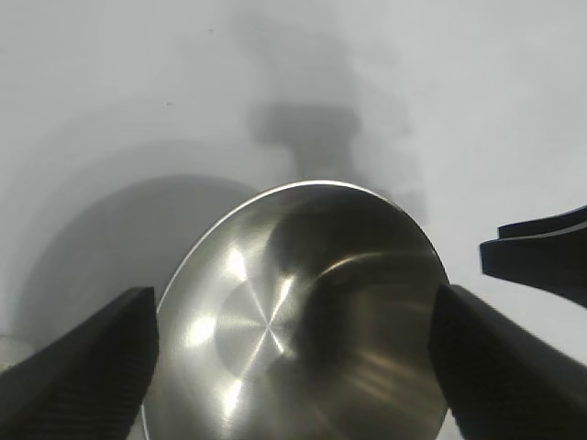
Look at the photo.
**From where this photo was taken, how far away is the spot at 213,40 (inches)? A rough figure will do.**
The spot at 213,40 sits about 15 inches away.

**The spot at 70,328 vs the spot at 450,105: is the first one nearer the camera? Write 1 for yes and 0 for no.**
1

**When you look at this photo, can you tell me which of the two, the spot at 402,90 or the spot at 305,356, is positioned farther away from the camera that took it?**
It would be the spot at 402,90.

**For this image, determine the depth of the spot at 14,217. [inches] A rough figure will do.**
I'd say 12 inches.

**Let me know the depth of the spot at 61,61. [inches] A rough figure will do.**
Depth: 13 inches.

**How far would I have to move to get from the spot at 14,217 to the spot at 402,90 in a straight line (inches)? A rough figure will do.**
The distance is about 13 inches.

